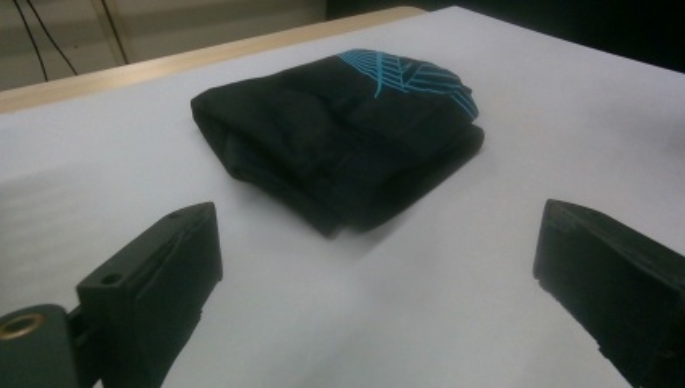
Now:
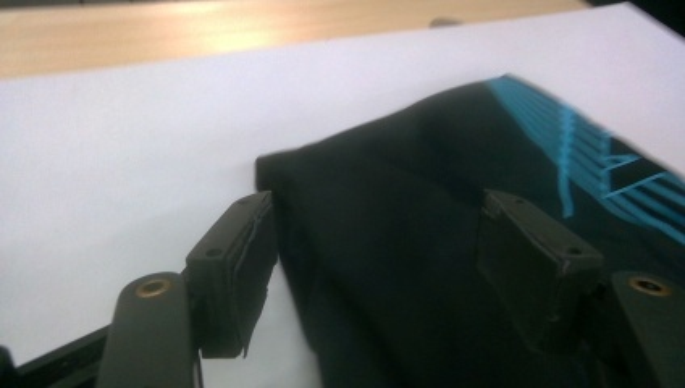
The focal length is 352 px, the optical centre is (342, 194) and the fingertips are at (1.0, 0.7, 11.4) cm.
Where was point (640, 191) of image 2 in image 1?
[416, 78]
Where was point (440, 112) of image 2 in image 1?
[302, 67]
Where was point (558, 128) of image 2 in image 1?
[375, 65]
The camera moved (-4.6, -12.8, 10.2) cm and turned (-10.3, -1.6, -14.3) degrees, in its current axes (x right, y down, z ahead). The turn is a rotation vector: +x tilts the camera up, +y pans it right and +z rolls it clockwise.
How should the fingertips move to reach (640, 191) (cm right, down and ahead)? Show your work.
Match in image 1: (416, 78)
Lens distortion: small
Corrected for the turn = (416, 78) rotated by (10.3, 1.6, 14.3) degrees = (469, 28)
Parallax in x = 469 - 640 = -171 px
Pixels from centre = 469 - 342 = 127 px
Depth = (focal length * move right - pixels from centre * move ahead) / parallax = (352 * (-4.6) - 127 * 10.2) / (-171) = (-1619.2 - 1295.4) / (-171) = -2914.6 / (-171) = 17.0 cm
Right of the camera = (x - centre x) * depth / focal length = (640 - 342) * 17.0 / 352 = 14.4 cm
Down from the camera = (y - centre y) * depth / focal length = (191 - 194) * 17.0 / 352 = -0.1 cm
Offset = (right, down, depth) - fingertips = (14.4, -0.1, 17.0) - (1.0, 0.7, 11.4) = (13.4, -0.8, 5.6) cm
Between the fingers? no
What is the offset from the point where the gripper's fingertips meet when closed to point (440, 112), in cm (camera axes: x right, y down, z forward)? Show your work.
Match in image 1: (302, 67)
Lens distortion: small
Corrected for the turn = (302, 67) rotated by (10.3, 1.6, 14.3) degrees = (352, -15)
Parallax in y = -15 - 112 = -127 px
Pixels from centre = -15 - 194 = -209 px
Depth = (focal length * move down - pixels from centre * move ahead) / parallax = (352 * (-12.8) - (-209) * 10.2) / (-127) = (-4505.6 - (-2131.8)) / (-127) = -2373.8 / (-127) = 18.7 cm
Right of the camera = (x - centre x) * depth / focal length = (440 - 342) * 18.7 / 352 = 5.2 cm
Down from the camera = (y - centre y) * depth / focal length = (112 - 194) * 18.7 / 352 = -4.4 cm
Offset = (right, down, depth) - fingertips = (5.2, -4.4, 18.7) - (1.0, 0.7, 11.4) = (4.2, -5.1, 7.3) cm
Between the fingers? no
